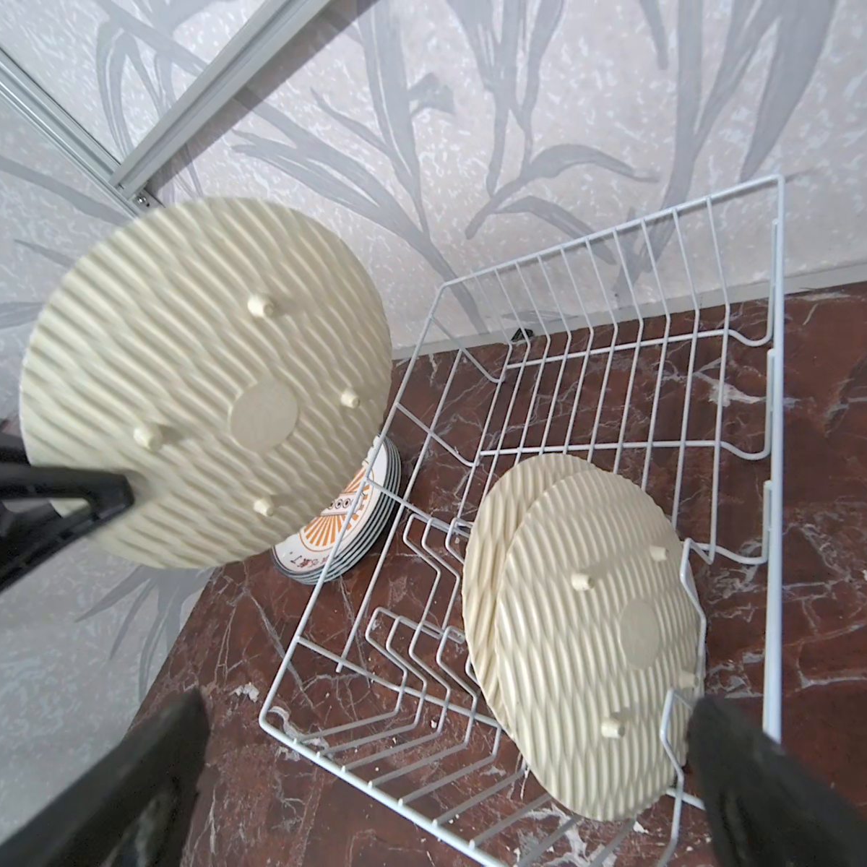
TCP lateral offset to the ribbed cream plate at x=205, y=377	Left: 0.10 m.
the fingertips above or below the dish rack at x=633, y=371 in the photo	Below.
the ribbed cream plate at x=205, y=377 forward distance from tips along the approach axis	0.14 m.
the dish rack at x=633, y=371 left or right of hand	Right.
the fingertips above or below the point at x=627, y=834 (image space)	Above.
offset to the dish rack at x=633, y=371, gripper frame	Right: 0.19 m, then down: 0.07 m, then forward: 0.40 m.
